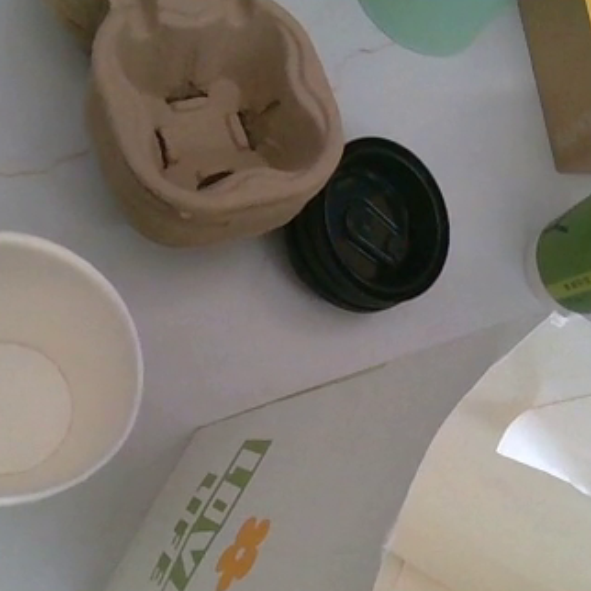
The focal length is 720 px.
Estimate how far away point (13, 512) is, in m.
0.340
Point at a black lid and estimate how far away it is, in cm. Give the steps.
Pixel: (369, 239)
Opposite edges: (326, 300), (424, 167)
Size in pixels = sqrt((424 - 326)^2 + (300 - 167)^2) = 165 px
True size ≈ 9.5 cm
Distance from the camera = focal length * true size / size in pixels = 720 * 9.5 / 165 = 41.5 cm
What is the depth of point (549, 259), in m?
0.452
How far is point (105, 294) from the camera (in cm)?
24.7
